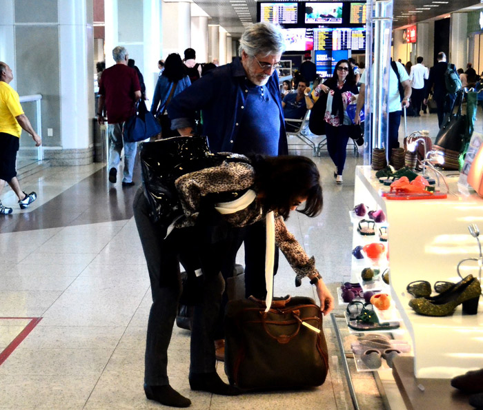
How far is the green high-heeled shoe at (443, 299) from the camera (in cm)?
242.4
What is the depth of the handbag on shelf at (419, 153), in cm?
355.1
